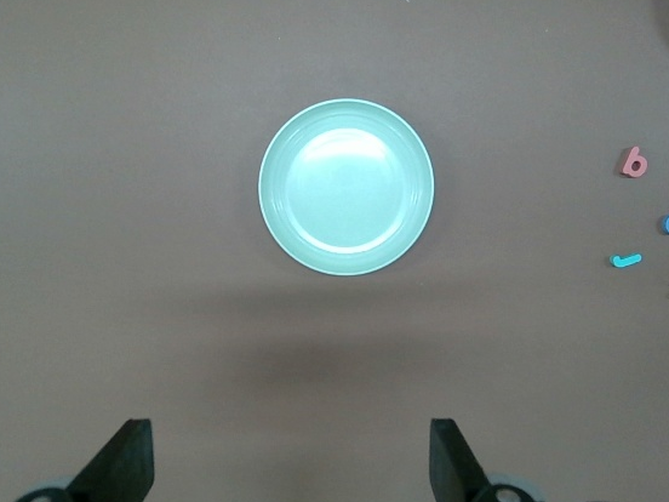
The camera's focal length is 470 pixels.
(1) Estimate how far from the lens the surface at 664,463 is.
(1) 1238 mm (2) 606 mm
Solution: 2
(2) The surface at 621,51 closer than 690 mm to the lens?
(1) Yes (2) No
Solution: 1
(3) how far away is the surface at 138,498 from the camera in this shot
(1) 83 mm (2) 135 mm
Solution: 2
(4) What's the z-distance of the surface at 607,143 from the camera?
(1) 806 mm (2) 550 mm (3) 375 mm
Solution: 2
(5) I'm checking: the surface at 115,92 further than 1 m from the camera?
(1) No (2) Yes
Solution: 1
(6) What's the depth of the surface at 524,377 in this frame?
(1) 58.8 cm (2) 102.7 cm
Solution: 1
